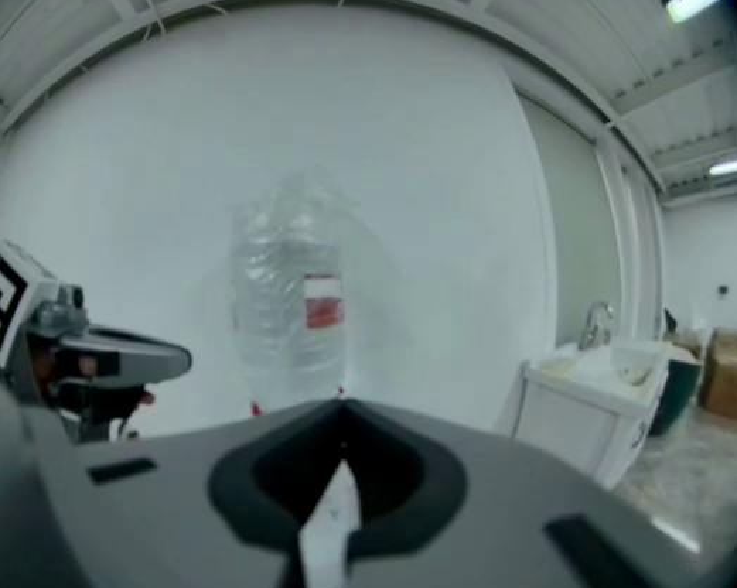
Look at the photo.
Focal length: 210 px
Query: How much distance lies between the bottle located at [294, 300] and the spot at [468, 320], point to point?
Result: 616 mm
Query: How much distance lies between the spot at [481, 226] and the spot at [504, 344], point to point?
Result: 457 mm
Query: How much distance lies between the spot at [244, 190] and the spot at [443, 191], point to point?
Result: 661 mm
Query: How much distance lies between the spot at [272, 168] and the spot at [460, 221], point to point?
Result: 651 mm
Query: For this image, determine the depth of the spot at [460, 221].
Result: 713 mm
